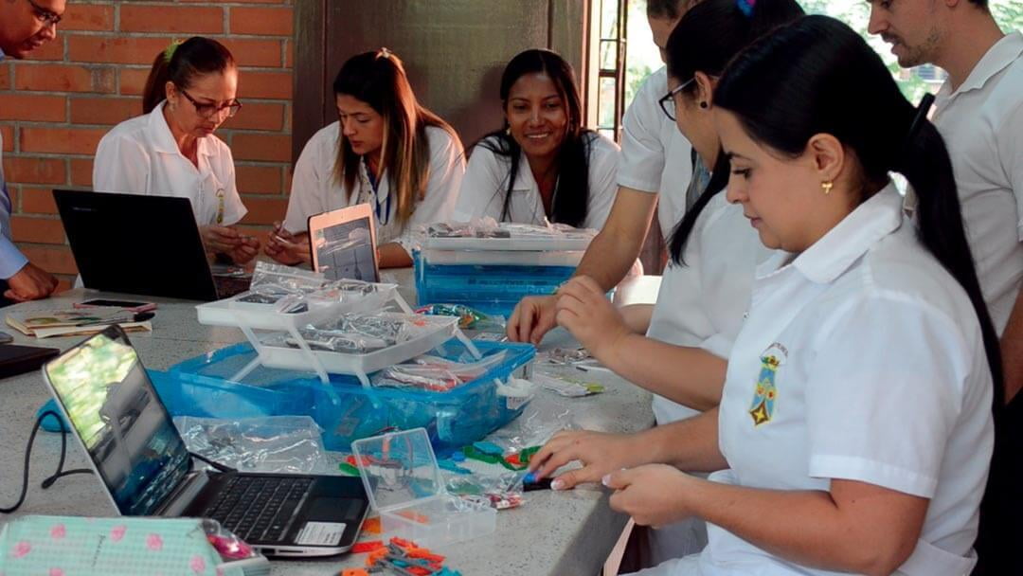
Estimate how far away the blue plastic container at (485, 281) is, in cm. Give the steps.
Opposite edges: (414, 262), (571, 275)
Actual size parallel to the image plane ≈ 32.6 cm
Apparent size = √((571 − 414)² + (275 − 262)²) = 158 px
Focal length ≈ 1150 px
Distance = focal length × actual size ÷ apparent size = 1150 × 32.6 ÷ 158 = 237.3 cm
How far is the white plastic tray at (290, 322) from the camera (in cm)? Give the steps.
Opposite edges: (196, 315), (406, 303)
Actual size parallel to the image plane ≈ 29.0 cm
Apparent size = √((406 − 196)² + (315 − 303)²) = 210 px
Distance = focal length × actual size ÷ apparent size = 1150 × 29.0 ÷ 210 = 158.8 cm
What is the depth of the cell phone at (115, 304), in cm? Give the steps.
Opposite edges: (78, 302), (156, 307)
Actual size parallel to the image plane ≈ 16.9 cm
Apparent size = √((156 − 78)² + (307 − 302)²) = 78 px
Distance = focal length × actual size ÷ apparent size = 1150 × 16.9 ÷ 78 = 249.2 cm
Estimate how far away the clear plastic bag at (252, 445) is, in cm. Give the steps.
Opposite edges: (185, 444), (323, 444)
Actual size parallel to the image plane ≈ 17.9 cm
Apparent size = 323 − 185 = 138 px
Distance = focal length × actual size ÷ apparent size = 1150 × 17.9 ÷ 138 = 149.2 cm
